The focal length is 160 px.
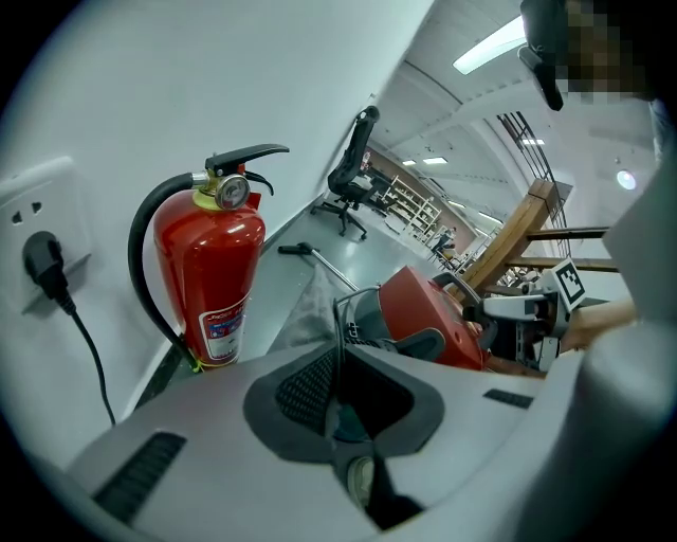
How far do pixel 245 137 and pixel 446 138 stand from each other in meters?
4.574

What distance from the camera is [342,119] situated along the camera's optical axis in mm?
743

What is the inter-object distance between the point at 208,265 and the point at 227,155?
0.111m

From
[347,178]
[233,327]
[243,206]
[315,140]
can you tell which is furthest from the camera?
[347,178]

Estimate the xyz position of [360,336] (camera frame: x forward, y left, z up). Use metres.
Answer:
(0.223, -0.033, -0.102)

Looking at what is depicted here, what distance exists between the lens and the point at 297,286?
691 millimetres

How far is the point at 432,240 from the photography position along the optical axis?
479.0 cm

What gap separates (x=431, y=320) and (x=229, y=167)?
0.835 feet

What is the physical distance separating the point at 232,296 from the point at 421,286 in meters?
0.236

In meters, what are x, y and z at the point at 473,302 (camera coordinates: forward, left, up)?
(0.187, -0.196, -0.051)

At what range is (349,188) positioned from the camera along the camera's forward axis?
132.0cm

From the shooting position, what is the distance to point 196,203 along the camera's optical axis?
0.119 m

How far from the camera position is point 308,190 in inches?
42.22

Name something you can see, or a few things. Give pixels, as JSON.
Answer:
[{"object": "grey dust bag", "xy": [304, 307]}]

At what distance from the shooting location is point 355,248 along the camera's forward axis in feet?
4.747

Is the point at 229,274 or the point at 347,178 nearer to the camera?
the point at 229,274

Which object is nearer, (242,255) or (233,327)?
(242,255)

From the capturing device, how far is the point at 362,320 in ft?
0.761
